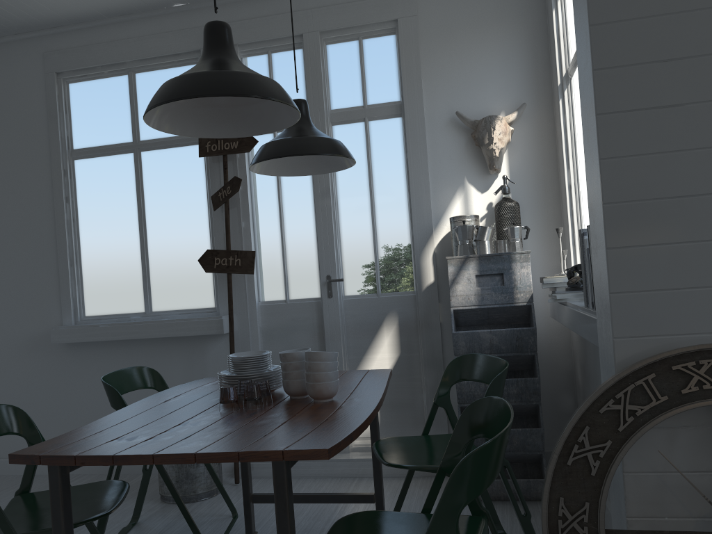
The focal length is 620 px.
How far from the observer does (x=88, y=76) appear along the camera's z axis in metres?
5.08

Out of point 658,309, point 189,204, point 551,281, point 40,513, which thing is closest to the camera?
point 658,309

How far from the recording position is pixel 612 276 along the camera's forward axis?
2.03 m

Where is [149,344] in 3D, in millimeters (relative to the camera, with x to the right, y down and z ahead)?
(-1660, 532, 4948)

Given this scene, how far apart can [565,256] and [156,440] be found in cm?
281

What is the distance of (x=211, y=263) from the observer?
4.60 metres

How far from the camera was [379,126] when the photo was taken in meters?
4.62

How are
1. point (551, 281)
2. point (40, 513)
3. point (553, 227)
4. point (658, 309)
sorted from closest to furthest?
1. point (658, 309)
2. point (40, 513)
3. point (551, 281)
4. point (553, 227)

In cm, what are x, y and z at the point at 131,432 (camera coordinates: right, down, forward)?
(-83, 57, 227)

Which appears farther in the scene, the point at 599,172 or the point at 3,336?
the point at 3,336

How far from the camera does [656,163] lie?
200 cm

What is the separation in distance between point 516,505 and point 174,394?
167 centimetres

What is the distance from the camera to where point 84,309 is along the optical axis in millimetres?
5128

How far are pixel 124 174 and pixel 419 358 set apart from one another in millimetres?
2808

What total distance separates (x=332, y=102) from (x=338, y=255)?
1167mm

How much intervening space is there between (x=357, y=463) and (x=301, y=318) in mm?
1149

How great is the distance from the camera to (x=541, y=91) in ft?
14.2

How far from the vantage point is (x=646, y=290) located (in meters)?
2.02

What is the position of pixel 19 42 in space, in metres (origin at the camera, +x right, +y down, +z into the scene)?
(-2.81, -1.97, 5.16)

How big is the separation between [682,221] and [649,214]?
102mm

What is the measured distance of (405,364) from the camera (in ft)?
15.0

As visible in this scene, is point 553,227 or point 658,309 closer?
point 658,309
